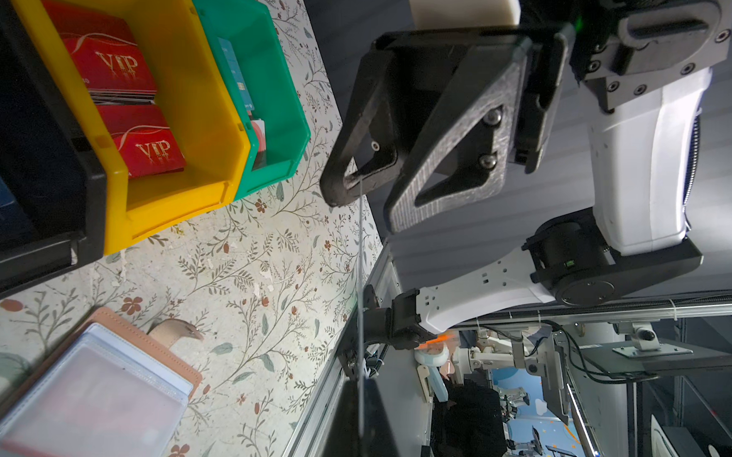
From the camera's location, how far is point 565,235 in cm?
35.3

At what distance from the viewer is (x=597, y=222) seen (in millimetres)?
314

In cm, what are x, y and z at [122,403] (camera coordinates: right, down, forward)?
(-17.3, 11.6, 18.9)

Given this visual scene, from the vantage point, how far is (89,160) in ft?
0.47

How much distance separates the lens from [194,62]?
233 millimetres

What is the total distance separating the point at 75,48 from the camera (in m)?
0.19

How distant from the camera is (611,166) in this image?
0.802 feet

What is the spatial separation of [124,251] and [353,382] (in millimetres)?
230

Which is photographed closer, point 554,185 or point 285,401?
point 285,401

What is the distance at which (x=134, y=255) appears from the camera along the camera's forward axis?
0.728ft

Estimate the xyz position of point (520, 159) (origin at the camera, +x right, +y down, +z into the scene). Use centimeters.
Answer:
(8.1, -3.4, 15.1)

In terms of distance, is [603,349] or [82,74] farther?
[603,349]

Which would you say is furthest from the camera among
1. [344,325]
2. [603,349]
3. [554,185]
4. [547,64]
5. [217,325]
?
[603,349]

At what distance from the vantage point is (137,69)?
0.23 meters

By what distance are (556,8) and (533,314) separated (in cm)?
76.2

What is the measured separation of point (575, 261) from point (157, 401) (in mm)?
434

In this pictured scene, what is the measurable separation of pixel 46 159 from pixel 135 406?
164mm
